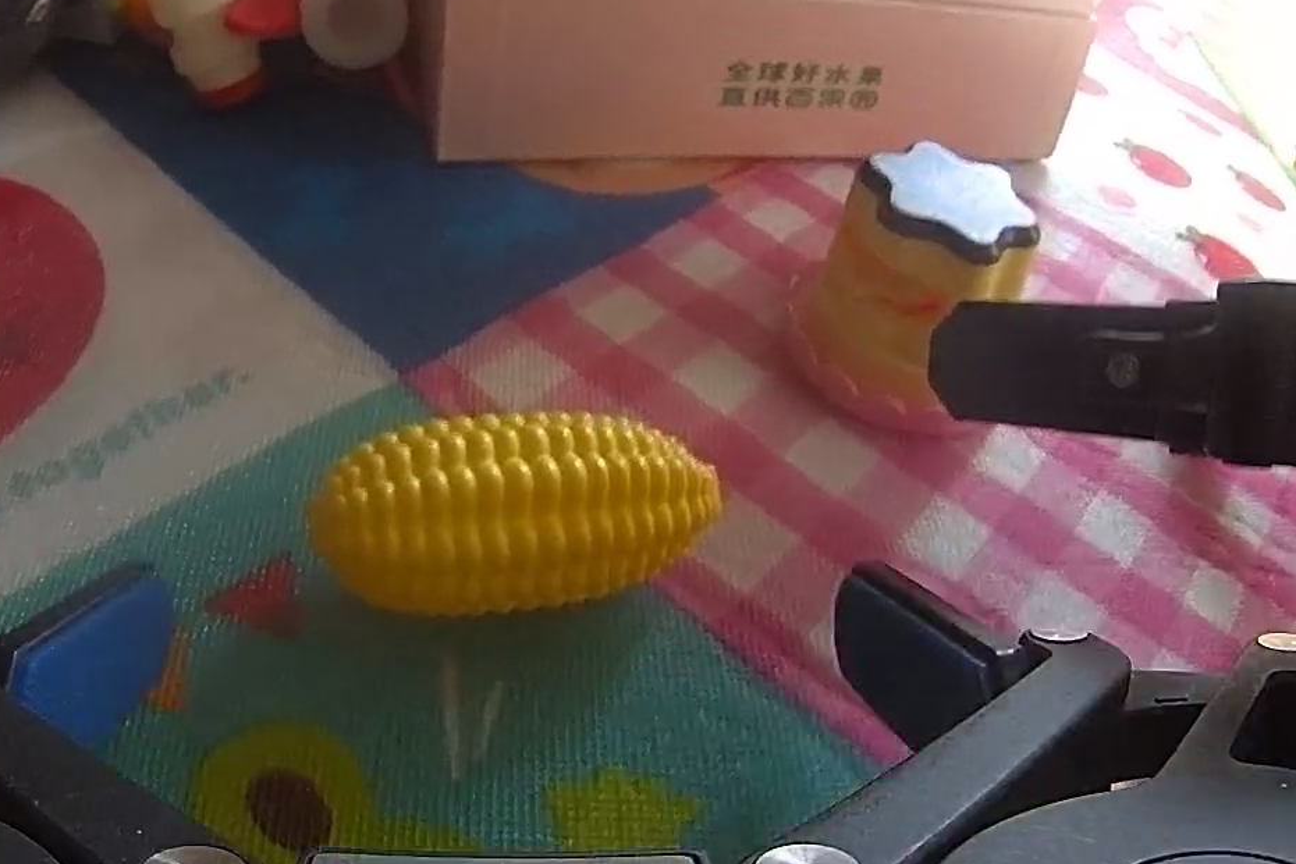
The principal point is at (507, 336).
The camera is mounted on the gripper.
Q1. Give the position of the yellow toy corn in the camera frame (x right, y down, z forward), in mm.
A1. [6, 27, 146]

